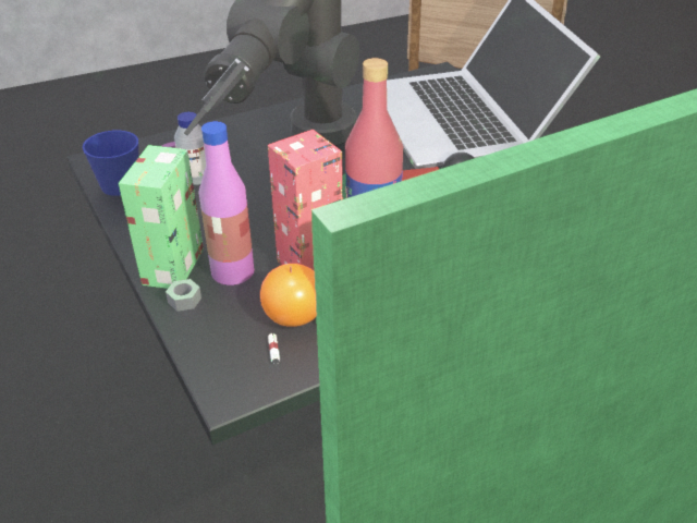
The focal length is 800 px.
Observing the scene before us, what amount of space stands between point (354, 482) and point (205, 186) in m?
0.63

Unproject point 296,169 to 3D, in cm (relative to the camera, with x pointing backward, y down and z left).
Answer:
(-99.3, -11.4, 6.4)

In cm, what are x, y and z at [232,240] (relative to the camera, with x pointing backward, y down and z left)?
(-107.0, -2.8, 15.4)

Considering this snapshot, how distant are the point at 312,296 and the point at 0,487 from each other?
1.16 meters

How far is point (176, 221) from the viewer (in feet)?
3.50

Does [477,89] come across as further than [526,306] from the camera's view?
Yes

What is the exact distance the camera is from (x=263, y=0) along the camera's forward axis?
4.095 feet

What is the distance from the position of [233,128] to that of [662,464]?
98.3 centimetres

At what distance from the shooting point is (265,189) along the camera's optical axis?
4.266 ft

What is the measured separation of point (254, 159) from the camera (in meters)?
1.37

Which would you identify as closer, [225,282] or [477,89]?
[225,282]

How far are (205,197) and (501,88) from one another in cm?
69.0

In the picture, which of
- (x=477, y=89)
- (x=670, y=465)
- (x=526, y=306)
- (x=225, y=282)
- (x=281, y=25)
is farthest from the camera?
(x=477, y=89)

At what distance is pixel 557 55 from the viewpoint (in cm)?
137.4

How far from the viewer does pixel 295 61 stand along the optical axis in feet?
4.21

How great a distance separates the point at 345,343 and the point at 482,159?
0.379 ft

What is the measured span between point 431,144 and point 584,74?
0.915 ft

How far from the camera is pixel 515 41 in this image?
148.2cm

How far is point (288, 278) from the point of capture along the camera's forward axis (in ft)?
3.31

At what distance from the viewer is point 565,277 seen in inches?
18.31

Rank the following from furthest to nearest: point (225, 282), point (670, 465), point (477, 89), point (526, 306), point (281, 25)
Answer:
point (477, 89)
point (281, 25)
point (225, 282)
point (670, 465)
point (526, 306)

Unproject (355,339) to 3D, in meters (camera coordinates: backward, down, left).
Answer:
(-0.403, 0.039, -0.004)

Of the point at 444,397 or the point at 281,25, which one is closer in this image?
the point at 444,397
